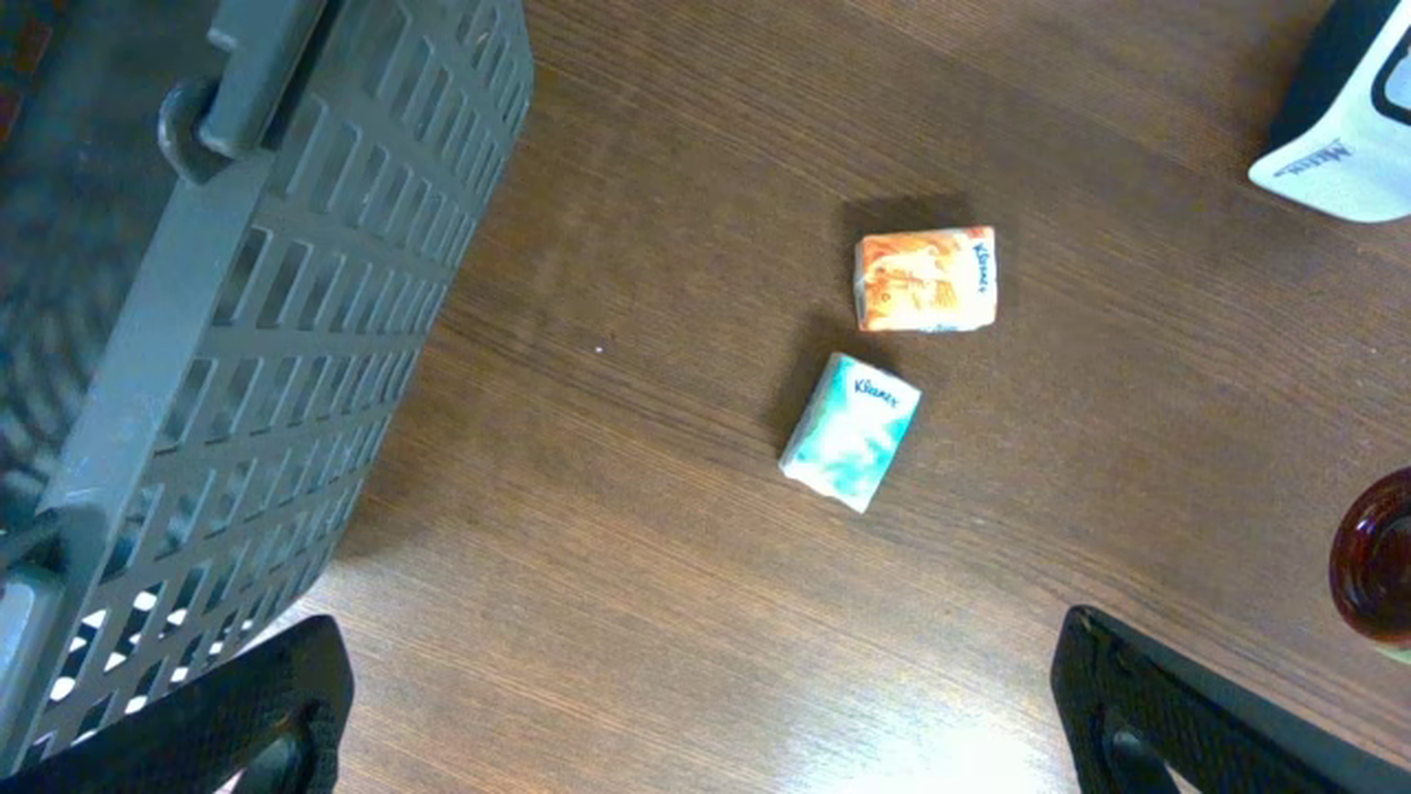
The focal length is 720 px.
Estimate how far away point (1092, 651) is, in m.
0.086
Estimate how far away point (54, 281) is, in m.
0.398
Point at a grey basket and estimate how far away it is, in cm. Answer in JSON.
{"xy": [199, 486], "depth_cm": 21.4}
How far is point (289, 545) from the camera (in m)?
0.325
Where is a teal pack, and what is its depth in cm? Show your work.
Pixel: (854, 422)
Edges: (820, 492), (880, 372)
Apparent size = √((880 - 820)² + (492 - 372)²) = 134 px
Real size ≈ 7.4 cm
Depth = focal length × real size / apparent size = 720 × 7.4 / 134 = 39.8 cm
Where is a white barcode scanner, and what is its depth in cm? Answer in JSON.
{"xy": [1334, 164], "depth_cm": 38.2}
